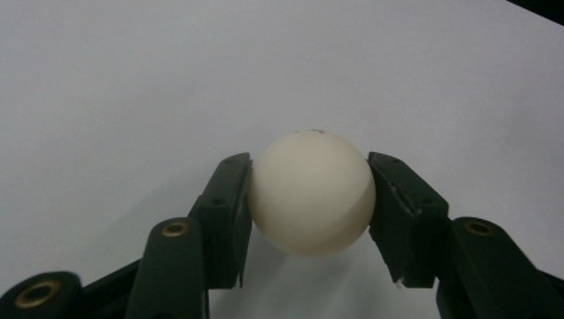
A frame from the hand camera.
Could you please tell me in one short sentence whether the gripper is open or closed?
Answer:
The gripper is partly closed, with its fingers on either side of a round object.
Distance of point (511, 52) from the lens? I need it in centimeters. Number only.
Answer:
23.7
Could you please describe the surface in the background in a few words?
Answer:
A plain, pale grey or white surface
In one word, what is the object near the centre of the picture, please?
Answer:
Ball
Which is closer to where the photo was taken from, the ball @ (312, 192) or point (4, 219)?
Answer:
ball @ (312, 192)
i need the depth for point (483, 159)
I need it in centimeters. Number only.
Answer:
16.8
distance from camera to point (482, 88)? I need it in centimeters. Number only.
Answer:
20.5
